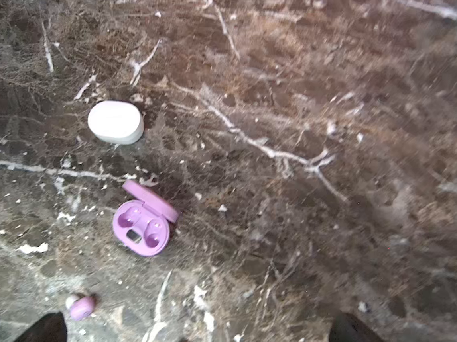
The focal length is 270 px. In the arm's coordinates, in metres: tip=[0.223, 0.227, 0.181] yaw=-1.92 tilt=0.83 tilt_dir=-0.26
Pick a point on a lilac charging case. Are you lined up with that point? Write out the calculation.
Lilac charging case: pixel (141, 216)
Where the gripper would land if lowered vertically: (213, 300)
Gap right in the image ≈ -0.067 m
Gap up in the image ≈ 0.073 m
Image right, in the arm's axes = (cos(yaw), sin(yaw)) = (cos(-1.92), sin(-1.92)) = (-0.342, -0.940)
Image up, in the arm's axes = (-sin(yaw), cos(yaw)) = (0.940, -0.342)
Move = gap right * image right + gap up * image up = -0.067 * (-0.342, -0.940) + 0.073 * (0.940, -0.342) = (0.092, 0.038) m
Goal = tip + move = (0.223, 0.227) + (0.092, 0.038) = (0.315, 0.265) m
Length of the move = sqrt(0.092^2 + 0.038^2) = 0.100 m
Lined up (within 0.02 m)? 0.100 >= 0.02, so no
